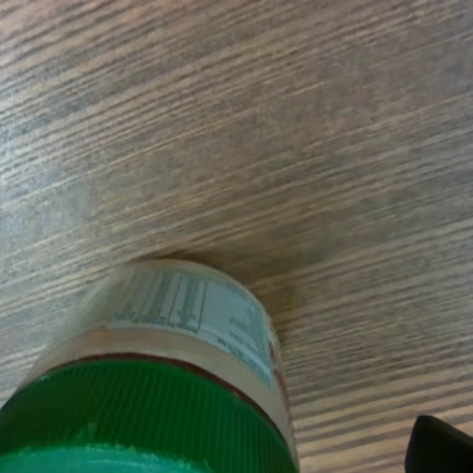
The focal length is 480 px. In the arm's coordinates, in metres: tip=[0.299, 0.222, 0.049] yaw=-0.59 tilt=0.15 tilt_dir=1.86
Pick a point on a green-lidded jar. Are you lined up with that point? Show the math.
Green-lidded jar: pixel (138, 439)
Spot straight below the gripper: (200, 311)
Offset right in the picture ≈ -0.002 m
Offset up in the picture ≈ 0.021 m (measured in the arm's xy plane; from this camera angle, the point appears below the landing spot)
Picture right, in the arm's axes = (cos(yaw), sin(yaw)) = (cos(-0.59), sin(-0.59)) = (0.831, -0.556)
Picture up, in the arm's axes = (-sin(yaw), cos(yaw)) = (0.556, 0.831)
Move = offset right × picture right + offset up × picture up = -0.002 × (0.831, -0.556) + 0.021 × (0.556, 0.831) = (0.010, 0.019) m
Goal = tip + move = (0.299, 0.222) + (0.010, 0.019) = (0.309, 0.241) m
Length of the move = √(0.010² + 0.019²) = 0.021 m
Lined up (within 0.02 m)? 0.021 ≥ 0.02, so no
